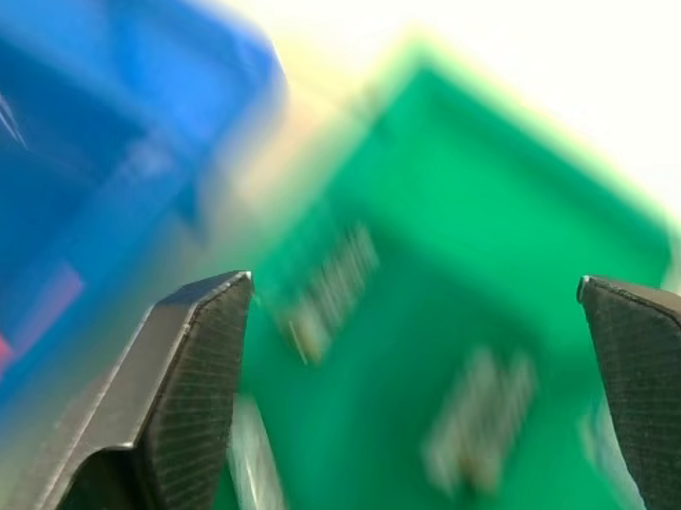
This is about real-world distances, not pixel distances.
What distance separates the point at x=88, y=175 from the point at x=119, y=368?
The distance is about 14cm.

What distance separates the point at x=196, y=473 from the point at x=328, y=368?
The distance is about 12cm.

What distance separates the point at x=412, y=439 from the point at x=83, y=175?
The distance is about 14cm.

